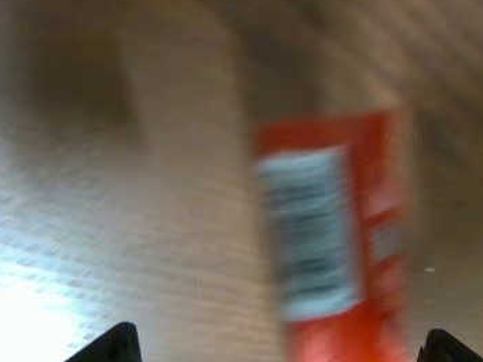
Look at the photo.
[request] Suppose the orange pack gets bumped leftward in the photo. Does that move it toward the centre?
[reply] Yes
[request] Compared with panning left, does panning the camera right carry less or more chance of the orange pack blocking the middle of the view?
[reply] More
